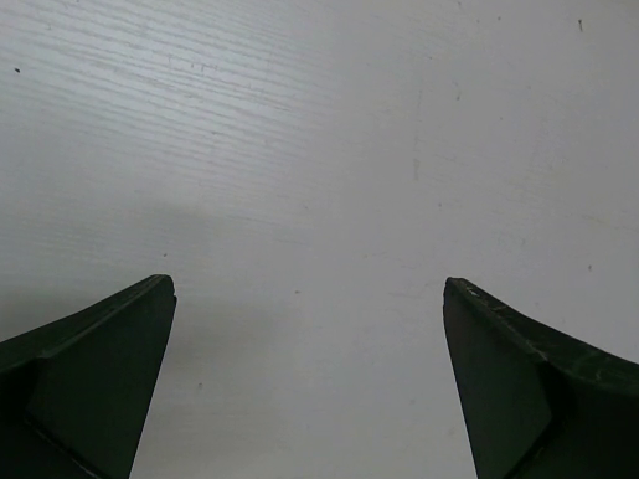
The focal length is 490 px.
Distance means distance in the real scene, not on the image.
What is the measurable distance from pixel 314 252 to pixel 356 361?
79 millimetres

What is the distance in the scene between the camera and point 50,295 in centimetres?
22.8

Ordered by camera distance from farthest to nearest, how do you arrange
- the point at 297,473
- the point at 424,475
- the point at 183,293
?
the point at 424,475
the point at 297,473
the point at 183,293

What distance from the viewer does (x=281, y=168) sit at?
10.76 inches

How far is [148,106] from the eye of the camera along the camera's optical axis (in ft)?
0.778

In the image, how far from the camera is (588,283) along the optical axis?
419mm

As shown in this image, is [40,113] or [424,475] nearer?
[40,113]

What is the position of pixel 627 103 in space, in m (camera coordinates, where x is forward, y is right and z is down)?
(0.414, 0.266, -0.118)

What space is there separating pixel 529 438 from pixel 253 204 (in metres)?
0.203

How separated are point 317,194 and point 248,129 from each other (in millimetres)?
54

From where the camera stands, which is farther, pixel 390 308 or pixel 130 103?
pixel 390 308

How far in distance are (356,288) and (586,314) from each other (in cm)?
24.2

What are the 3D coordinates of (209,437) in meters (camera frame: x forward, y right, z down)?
(0.274, -0.062, 0.111)

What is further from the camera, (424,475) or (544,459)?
(424,475)

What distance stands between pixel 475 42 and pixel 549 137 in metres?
0.100

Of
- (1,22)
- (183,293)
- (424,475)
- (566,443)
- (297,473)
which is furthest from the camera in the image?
(424,475)

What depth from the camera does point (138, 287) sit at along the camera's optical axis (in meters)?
0.132

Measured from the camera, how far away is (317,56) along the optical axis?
0.275m

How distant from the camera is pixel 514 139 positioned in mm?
355

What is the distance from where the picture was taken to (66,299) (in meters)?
0.231

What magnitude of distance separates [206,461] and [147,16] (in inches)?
9.31

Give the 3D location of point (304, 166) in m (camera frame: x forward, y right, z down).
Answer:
(0.280, -0.009, -0.042)

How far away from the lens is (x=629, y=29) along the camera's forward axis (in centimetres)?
40.4
